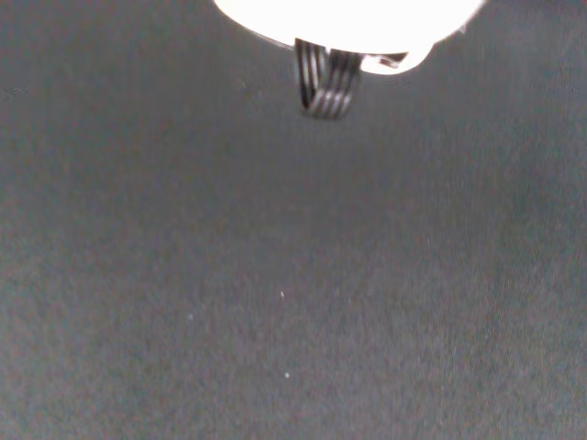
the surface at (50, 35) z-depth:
9.6 inches
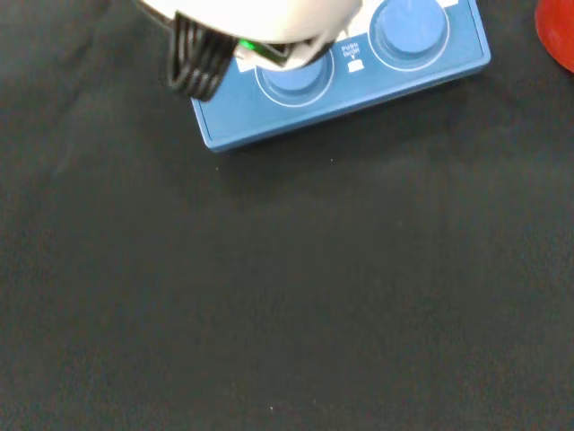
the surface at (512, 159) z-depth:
11.9 inches
